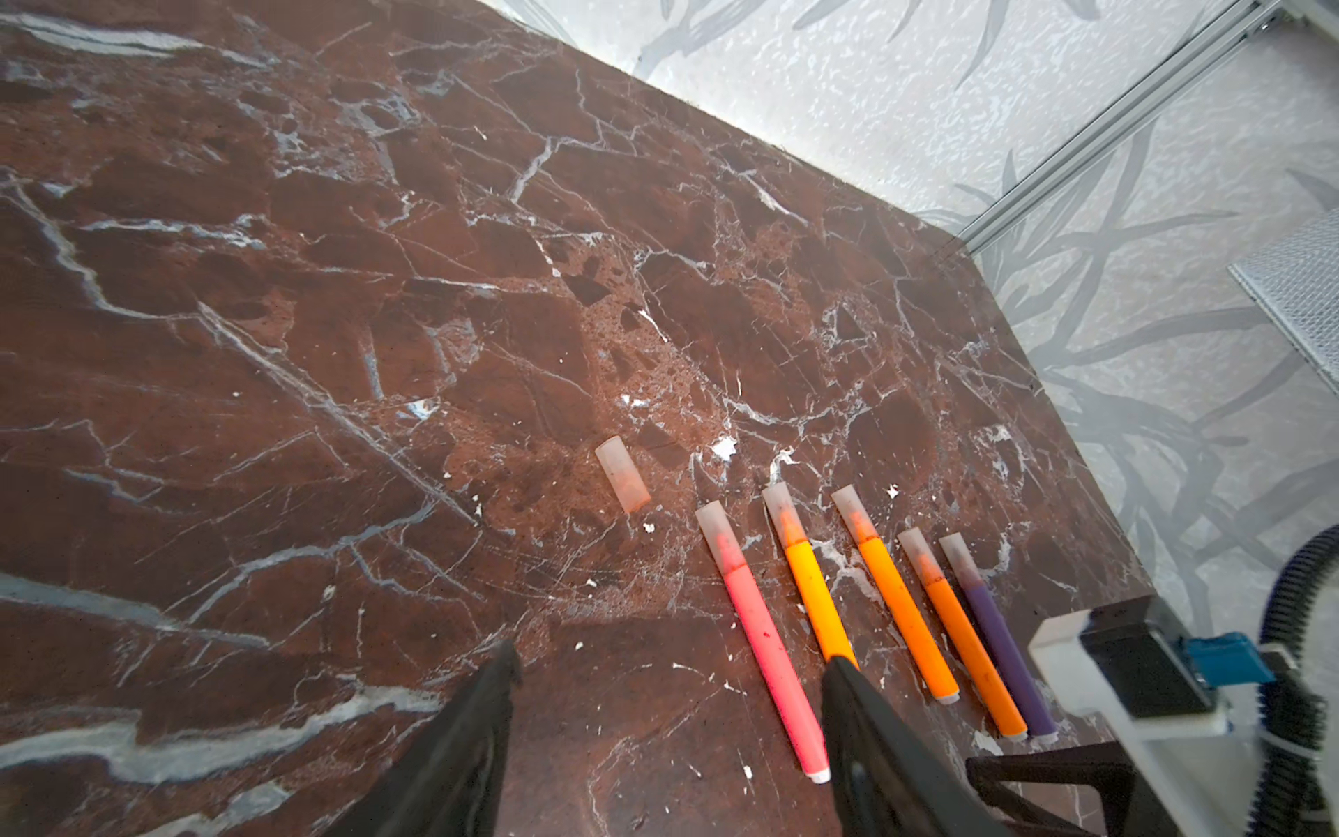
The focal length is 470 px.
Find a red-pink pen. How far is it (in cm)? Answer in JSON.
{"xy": [768, 653], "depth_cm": 24.0}
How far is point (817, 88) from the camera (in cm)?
54.3
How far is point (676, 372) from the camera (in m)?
0.31
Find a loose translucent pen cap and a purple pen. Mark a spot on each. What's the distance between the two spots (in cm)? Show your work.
Loose translucent pen cap: at (623, 483), depth ≈ 24.4 cm
Purple pen: at (1003, 637), depth ≈ 33.4 cm
Difference in the image plane ≈ 28.5 cm
Depth difference = 33.4 − 24.4 = 9.0 cm
Straight-line distance = √(difference in the image plane² + depth difference²) = √(28.5² + 9.0²) = 29.9 cm
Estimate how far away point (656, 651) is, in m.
0.22
